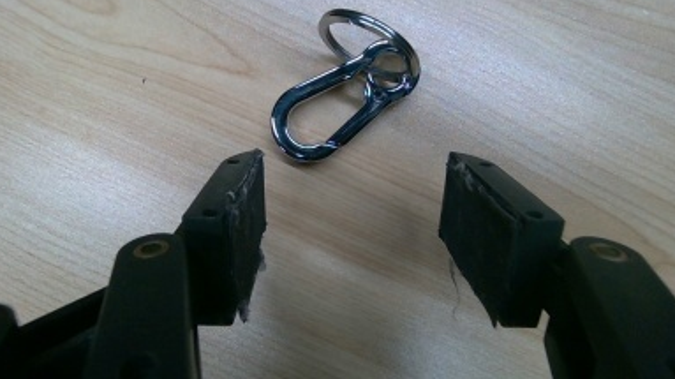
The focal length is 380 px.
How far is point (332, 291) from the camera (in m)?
0.118
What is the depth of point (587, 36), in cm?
11.9
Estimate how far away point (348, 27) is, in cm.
12.4
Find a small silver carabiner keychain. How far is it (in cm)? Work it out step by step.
Location: (383, 94)
Endpoints: (309, 161), (383, 24)
Apparent size = sqrt((383 - 309)^2 + (161 - 24)^2) = 156 px
Actual size ≈ 4.9 cm
Depth = focal length * actual size / apparent size = 380 * 4.9 / 156 = 11.9 cm
